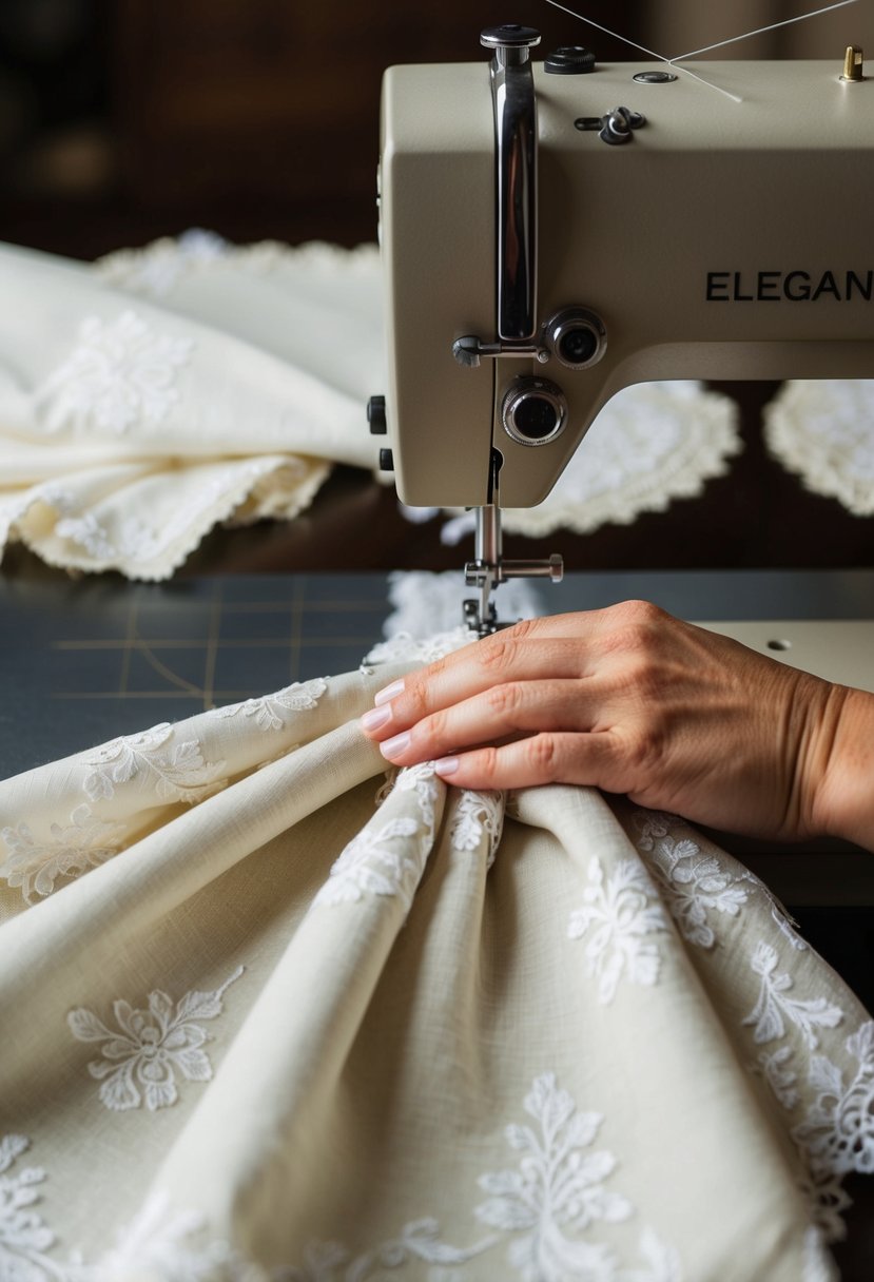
From where the picture was taken, the presser foot near <498, 571> is about 78.0 cm away.
